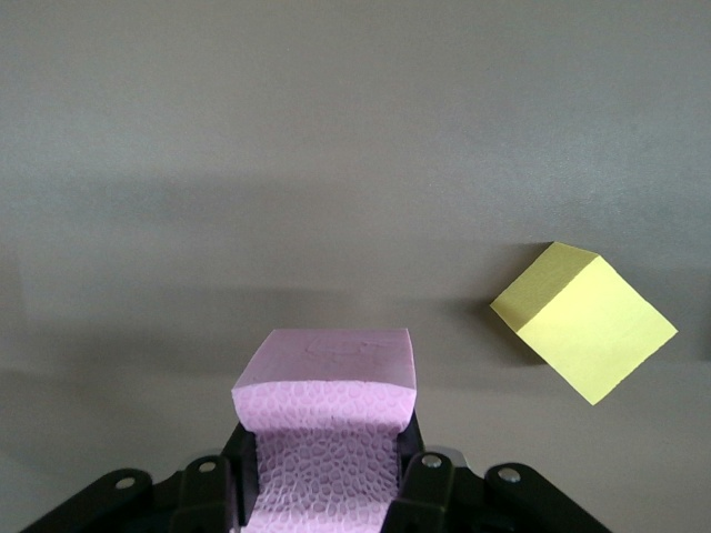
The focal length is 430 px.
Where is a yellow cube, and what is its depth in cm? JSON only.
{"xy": [569, 305], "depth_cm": 22.9}
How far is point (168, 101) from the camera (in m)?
0.27
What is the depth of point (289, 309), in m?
0.29
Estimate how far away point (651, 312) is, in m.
0.23
